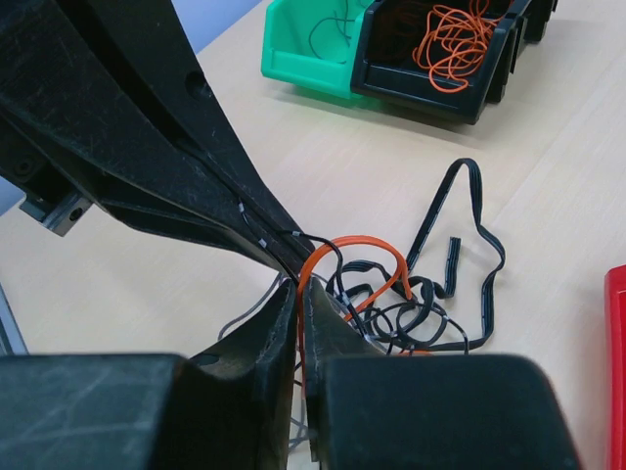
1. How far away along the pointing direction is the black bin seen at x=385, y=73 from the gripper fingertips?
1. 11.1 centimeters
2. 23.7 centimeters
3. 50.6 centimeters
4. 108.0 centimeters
2
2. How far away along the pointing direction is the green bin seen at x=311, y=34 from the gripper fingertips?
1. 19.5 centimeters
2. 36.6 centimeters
2
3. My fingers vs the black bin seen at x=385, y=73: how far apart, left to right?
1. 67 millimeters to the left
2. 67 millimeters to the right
2
